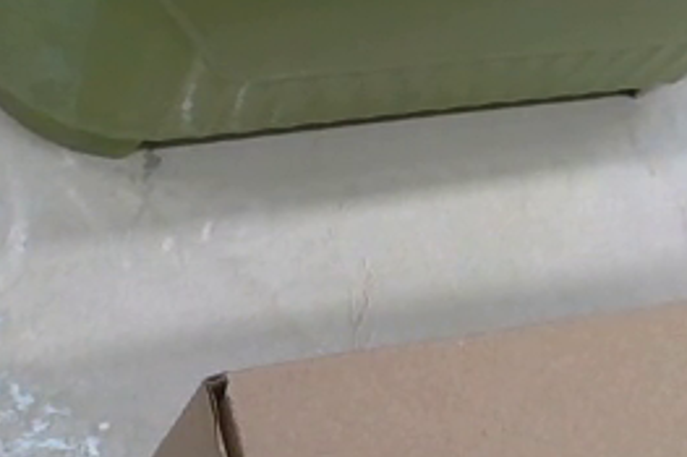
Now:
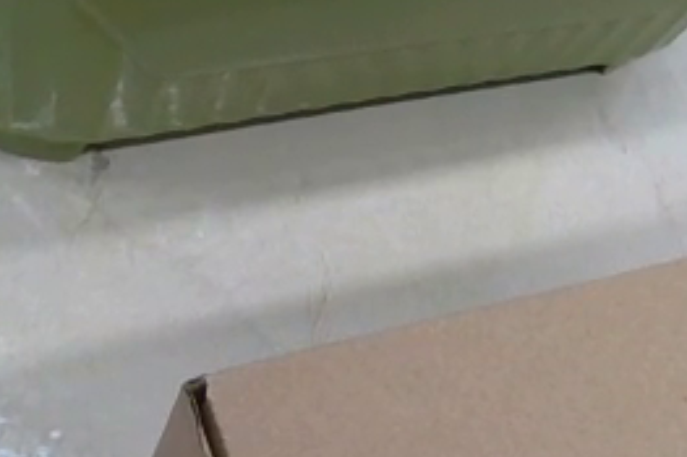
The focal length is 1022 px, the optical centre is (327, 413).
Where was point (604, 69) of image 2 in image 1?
[636, 93]
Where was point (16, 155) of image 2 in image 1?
[71, 149]
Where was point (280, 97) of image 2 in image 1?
[334, 106]
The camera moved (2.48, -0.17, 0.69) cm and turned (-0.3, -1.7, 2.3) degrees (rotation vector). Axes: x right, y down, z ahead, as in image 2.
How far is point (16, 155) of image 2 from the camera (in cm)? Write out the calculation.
Match in image 1: (71, 149)
Lens distortion: small
With the camera's turn undone = (71, 149) rotated by (0.3, 1.7, -2.3) degrees = (92, 155)
Parallax in x = 92 - 16 = 76 px
Pixels from centre = 92 - 327 = -235 px
Depth = (focal length * move right - pixels from centre * move ahead) / parallax = (1022 * 2.48 - (-235) * 0.69) / 76 = (2534.56 - (-162.15)) / 76 = 2696.71 / 76 = 35.5 cm
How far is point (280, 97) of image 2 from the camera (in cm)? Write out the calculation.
Match in image 1: (334, 106)
Lens distortion: small
With the camera's turn undone = (334, 106) rotated by (0.3, 1.7, -2.3) degrees = (352, 99)
Parallax in x = 352 - 280 = 72 px
Pixels from centre = 352 - 327 = 25 px
Depth = (focal length * move right - pixels from centre * move ahead) / parallax = (1022 * 2.48 - 25 * 0.69) / 72 = (2534.56 - 17.25) / 72 = 2517.31 / 72 = 35.0 cm
